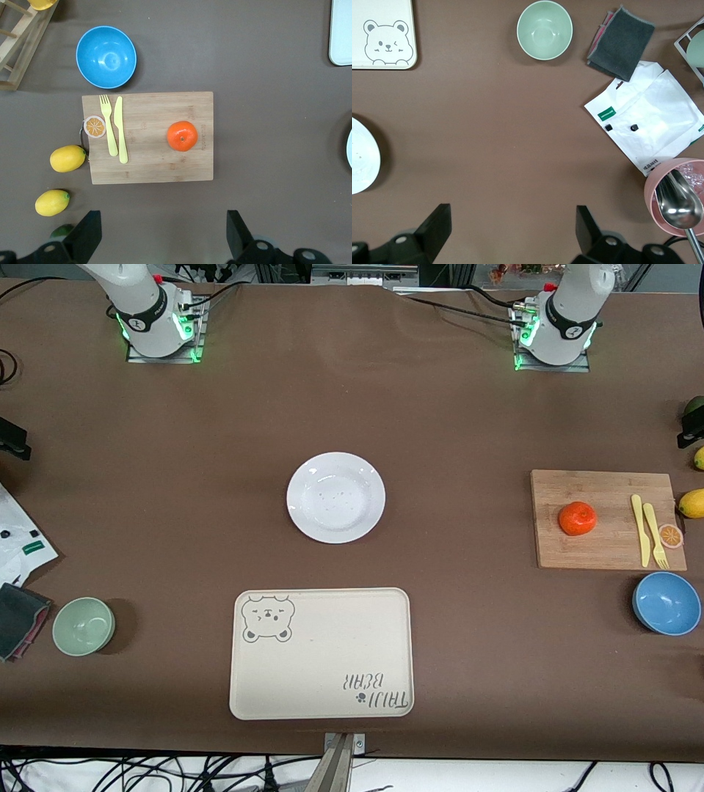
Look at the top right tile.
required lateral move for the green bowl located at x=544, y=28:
Right.
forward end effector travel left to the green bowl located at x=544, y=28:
35.8 cm.
